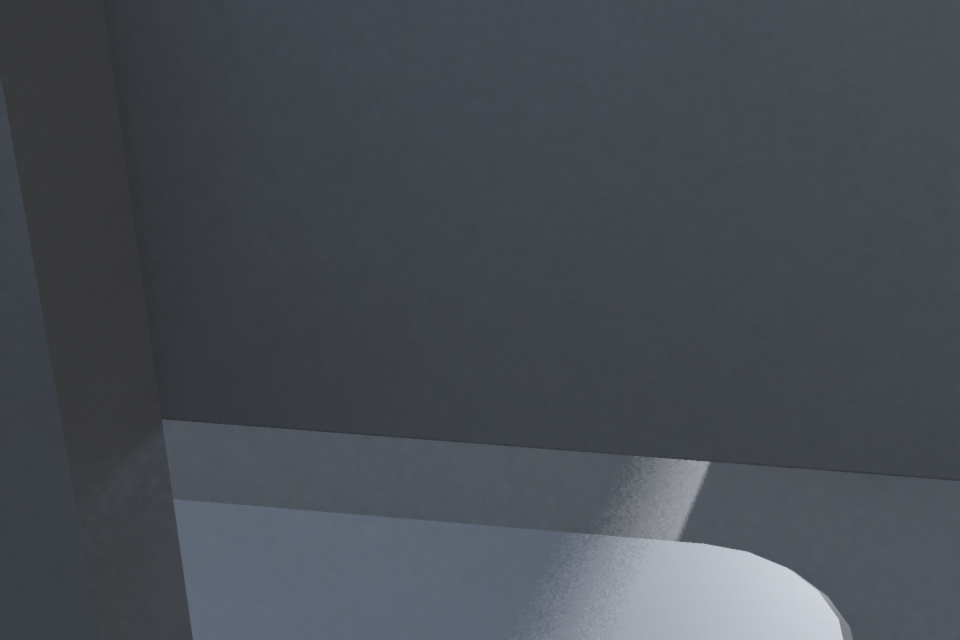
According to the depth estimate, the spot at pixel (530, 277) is 0.20 m from the camera.
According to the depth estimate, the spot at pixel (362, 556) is 0.32 m from the camera.
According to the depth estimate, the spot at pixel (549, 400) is 0.21 m from the camera.
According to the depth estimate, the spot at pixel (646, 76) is 0.18 m from the camera.
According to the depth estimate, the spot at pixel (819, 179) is 0.19 m from the camera.
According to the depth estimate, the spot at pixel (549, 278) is 0.20 m from the camera.
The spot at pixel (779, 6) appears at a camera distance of 0.18 m.
